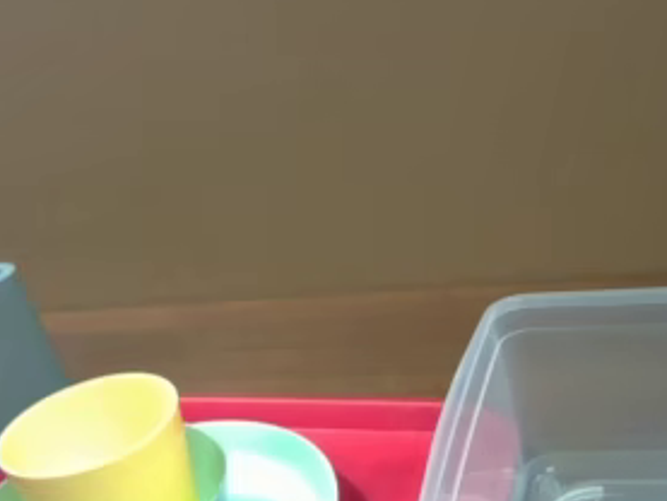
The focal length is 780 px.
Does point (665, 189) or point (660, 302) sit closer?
point (660, 302)

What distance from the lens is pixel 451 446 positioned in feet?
0.849

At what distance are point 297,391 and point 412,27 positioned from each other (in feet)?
0.892

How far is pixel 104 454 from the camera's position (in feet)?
1.156

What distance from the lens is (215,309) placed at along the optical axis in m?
0.686

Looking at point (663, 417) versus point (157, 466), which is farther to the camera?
point (663, 417)

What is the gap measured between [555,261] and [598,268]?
1.38 inches

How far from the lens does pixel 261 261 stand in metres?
0.686

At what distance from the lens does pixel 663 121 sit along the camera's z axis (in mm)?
549

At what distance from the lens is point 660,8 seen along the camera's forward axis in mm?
521

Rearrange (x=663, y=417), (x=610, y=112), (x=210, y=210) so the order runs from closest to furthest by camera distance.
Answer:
(x=663, y=417) → (x=610, y=112) → (x=210, y=210)

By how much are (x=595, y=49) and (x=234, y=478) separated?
0.376 m

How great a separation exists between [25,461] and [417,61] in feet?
1.261

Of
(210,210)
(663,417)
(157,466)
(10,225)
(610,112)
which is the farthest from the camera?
(10,225)

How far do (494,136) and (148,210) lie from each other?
0.303m

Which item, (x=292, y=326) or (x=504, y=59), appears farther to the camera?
(x=292, y=326)

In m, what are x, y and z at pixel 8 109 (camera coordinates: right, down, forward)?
(-0.264, -0.115, 0.696)

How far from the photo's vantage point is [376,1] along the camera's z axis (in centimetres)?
57.5

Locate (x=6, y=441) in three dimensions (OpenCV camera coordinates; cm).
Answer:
(-13.4, 8.0, 33.8)

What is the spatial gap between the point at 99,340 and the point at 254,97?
237 millimetres

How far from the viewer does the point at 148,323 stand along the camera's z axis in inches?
26.99

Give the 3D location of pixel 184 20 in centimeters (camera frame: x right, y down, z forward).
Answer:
(-10.9, -17.2, 62.1)

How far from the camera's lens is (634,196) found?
1.886 ft
